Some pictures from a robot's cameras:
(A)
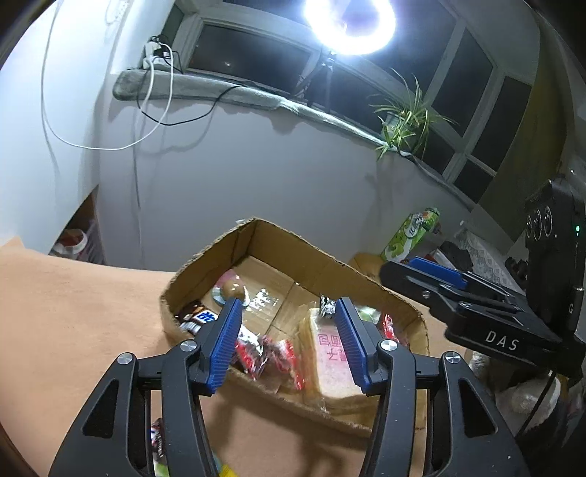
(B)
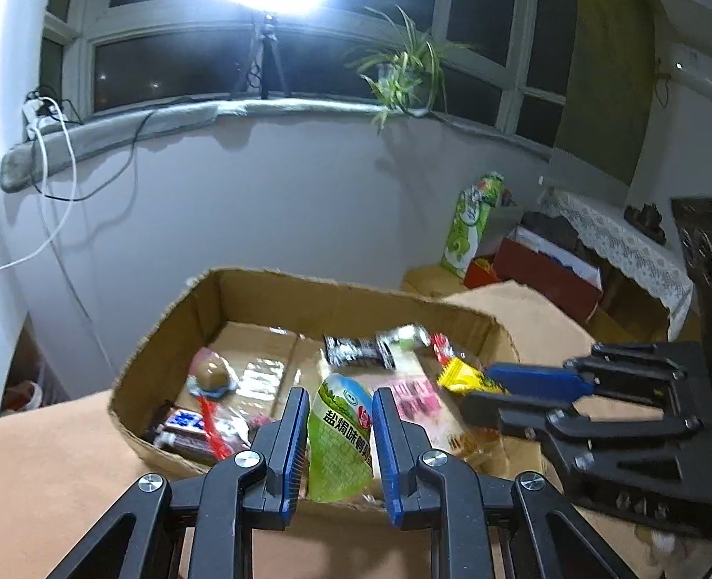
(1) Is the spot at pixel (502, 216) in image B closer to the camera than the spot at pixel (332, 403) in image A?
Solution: No.
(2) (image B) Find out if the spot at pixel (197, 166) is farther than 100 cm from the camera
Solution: No.
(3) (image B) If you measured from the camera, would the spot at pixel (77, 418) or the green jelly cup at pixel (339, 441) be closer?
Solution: green jelly cup at pixel (339, 441)
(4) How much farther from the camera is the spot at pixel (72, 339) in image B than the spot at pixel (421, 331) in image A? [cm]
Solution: 26.1
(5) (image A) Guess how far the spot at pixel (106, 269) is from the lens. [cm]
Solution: 19.4
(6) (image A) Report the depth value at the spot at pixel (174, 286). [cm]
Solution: 16.4
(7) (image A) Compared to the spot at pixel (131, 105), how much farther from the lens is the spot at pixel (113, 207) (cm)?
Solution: 15.7
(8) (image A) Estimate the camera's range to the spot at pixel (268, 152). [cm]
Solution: 55.4
